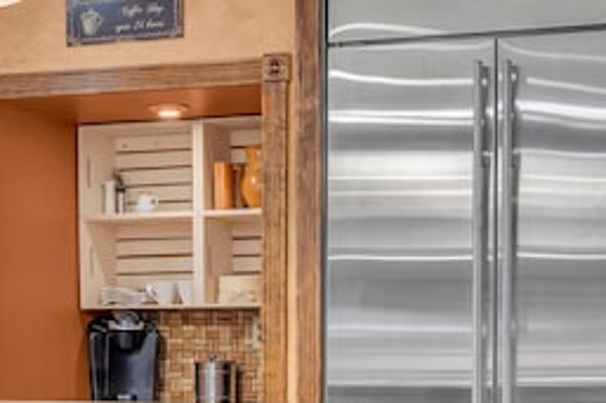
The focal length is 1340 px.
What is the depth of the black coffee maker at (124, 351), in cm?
520.3
